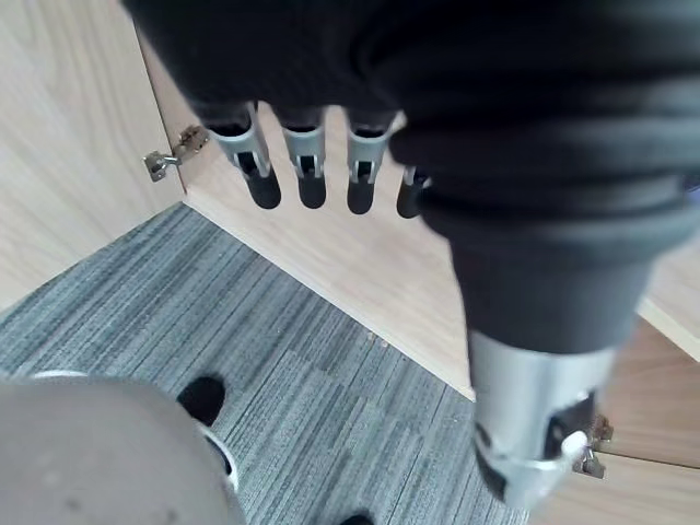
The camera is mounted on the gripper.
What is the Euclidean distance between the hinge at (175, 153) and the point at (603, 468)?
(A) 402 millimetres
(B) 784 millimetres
B

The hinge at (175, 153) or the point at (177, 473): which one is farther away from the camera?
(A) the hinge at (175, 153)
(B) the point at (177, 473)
A

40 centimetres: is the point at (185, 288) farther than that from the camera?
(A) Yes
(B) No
A

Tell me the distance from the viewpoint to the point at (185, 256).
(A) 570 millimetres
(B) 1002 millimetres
A

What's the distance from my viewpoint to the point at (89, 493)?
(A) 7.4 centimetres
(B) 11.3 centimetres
B

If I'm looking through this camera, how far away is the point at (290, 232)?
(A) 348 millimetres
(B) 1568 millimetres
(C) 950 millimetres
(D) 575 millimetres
D

